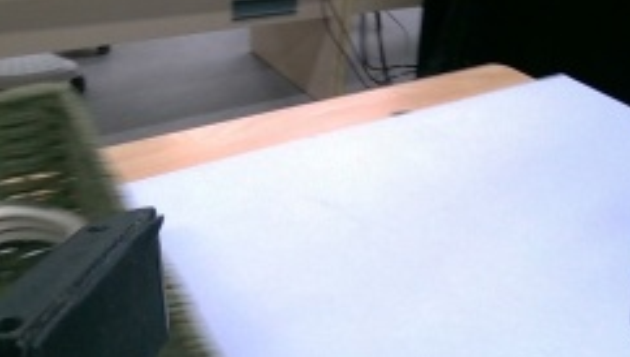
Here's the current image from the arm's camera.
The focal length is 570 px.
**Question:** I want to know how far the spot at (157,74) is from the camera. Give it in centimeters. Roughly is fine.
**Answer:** About 208 centimeters.

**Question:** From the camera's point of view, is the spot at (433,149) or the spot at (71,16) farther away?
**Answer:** The spot at (71,16).

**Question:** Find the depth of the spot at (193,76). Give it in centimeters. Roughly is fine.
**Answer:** About 208 centimeters.

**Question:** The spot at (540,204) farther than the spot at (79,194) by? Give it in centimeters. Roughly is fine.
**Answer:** About 15 centimeters.

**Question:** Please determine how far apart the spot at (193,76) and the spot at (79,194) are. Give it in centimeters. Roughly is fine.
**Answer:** About 181 centimeters.

